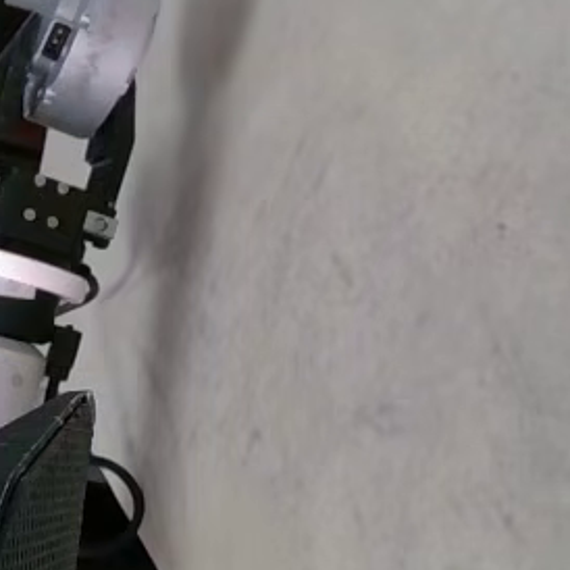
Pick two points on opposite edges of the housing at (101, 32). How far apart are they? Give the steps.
Actual size ≈ 4.1 cm
Opposite edges: (46, 8), (143, 50)
Apparent size = sqrt((143 - 46)^2 + (50 - 8)^2) = 106 px
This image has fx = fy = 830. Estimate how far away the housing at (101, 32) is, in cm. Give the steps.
Distance from the camera = focal length * actual size / apparent size = 830 * 4.1 / 106 = 32.1 cm
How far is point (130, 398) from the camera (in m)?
0.383
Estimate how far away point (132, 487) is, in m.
0.357
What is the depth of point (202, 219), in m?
0.340
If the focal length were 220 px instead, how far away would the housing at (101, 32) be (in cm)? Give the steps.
Distance from the camera = focal length * actual size / apparent size = 220 * 4.1 / 106 = 8.5 cm
